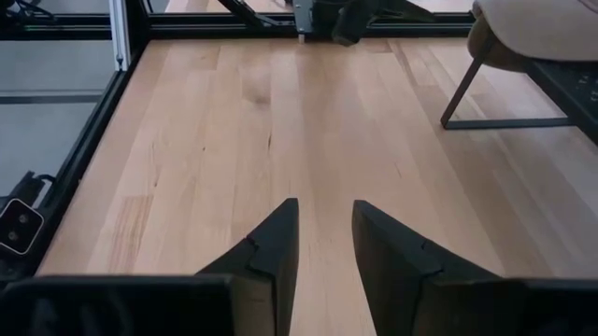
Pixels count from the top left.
1. How much approach distance remains between the fingertips and the tan hat at (547, 28) (centimetres)?
The forward distance from the fingertips along the gripper's pointing direction to the tan hat at (547, 28) is 21.2cm.
2. Looking at the gripper, is the tan hat at (547, 28) off to its left or its right?
The lateral correction needed for the tan hat at (547, 28) is to the right.
3. I'd like to know the vertical offset, gripper frame, from my fingers' line to the tan hat at (547, 28). Answer in centimetres.
Aligning the fingers with the tan hat at (547, 28), as seen in the wrist camera, takes a vertical move of 8.0cm up.
